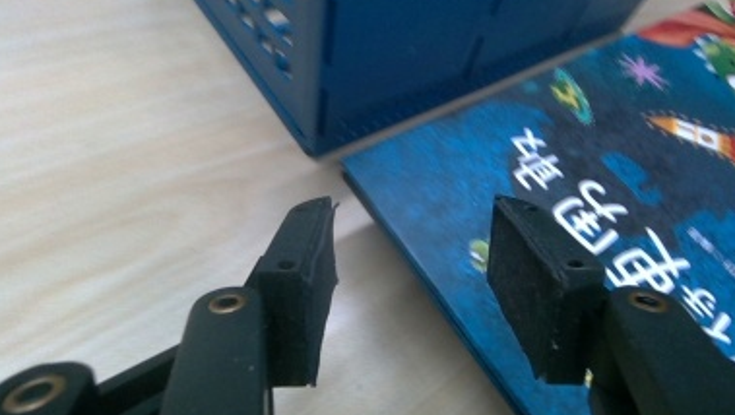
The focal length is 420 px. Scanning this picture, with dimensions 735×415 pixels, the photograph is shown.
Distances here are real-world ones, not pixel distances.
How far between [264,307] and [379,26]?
0.375 ft

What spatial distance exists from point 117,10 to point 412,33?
0.165 m

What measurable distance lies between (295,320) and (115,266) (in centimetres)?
11.2

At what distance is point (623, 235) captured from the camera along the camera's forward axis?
0.463 ft

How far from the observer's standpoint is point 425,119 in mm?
215

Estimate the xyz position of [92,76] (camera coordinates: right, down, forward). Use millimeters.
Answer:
(-128, -61, 195)

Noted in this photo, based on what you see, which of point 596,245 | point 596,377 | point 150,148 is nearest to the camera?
point 596,377

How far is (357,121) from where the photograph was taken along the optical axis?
18.7cm

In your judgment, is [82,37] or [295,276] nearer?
[295,276]

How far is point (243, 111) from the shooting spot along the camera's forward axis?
0.198m

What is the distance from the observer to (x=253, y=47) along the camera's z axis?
19.4 cm

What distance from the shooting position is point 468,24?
0.583 ft

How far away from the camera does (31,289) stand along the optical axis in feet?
0.474

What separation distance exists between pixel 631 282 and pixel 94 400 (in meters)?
0.129

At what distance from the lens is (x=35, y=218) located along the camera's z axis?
0.157m

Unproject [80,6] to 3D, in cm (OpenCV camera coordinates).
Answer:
(-14.9, -10.5, 21.8)

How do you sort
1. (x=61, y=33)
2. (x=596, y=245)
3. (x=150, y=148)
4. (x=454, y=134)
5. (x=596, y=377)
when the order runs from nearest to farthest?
(x=596, y=377), (x=596, y=245), (x=454, y=134), (x=150, y=148), (x=61, y=33)

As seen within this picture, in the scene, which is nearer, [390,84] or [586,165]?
[586,165]

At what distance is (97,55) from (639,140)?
247 millimetres

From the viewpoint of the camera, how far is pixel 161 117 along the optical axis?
0.189 meters

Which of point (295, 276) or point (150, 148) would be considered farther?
point (150, 148)

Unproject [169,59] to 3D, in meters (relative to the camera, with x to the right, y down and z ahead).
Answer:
(-0.098, -0.074, 0.209)

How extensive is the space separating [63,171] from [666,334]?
0.652 ft
